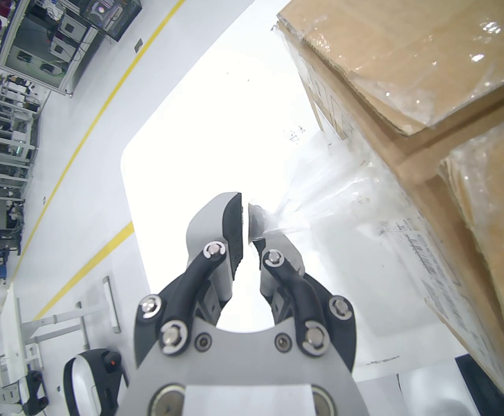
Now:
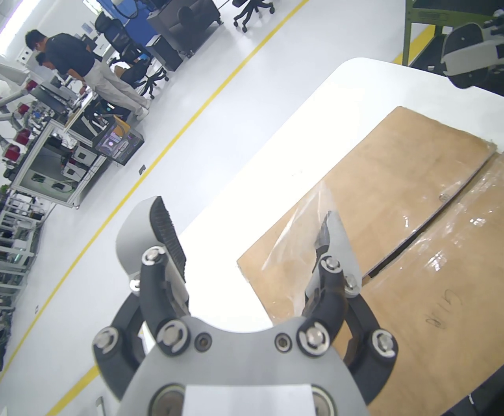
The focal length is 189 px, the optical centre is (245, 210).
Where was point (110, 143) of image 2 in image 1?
[100, 9]
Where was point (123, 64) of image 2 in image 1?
out of view
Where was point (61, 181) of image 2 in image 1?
[49, 62]
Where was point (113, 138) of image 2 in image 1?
[103, 2]
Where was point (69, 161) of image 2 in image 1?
[55, 35]
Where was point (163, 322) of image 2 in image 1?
on the gripper
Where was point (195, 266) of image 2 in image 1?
[193, 129]
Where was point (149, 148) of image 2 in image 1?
[147, 17]
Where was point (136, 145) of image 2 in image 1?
[132, 13]
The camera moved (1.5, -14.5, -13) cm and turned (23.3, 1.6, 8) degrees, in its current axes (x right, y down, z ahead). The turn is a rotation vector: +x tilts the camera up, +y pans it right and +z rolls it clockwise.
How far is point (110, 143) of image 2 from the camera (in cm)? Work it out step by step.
Match in image 1: (100, 9)
Lens distortion: too large to triangulate
Depth by eye ≈ 237.7 cm
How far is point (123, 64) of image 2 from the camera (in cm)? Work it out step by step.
Match in image 1: out of view, so can't triangulate
Depth by eye ≈ 287.4 cm
